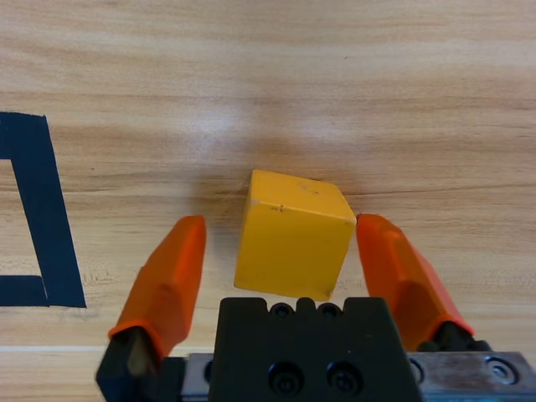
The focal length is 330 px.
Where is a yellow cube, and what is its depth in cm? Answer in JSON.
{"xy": [298, 222], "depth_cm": 11.8}
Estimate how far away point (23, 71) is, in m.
0.134
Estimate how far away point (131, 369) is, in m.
0.076
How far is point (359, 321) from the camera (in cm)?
7.6
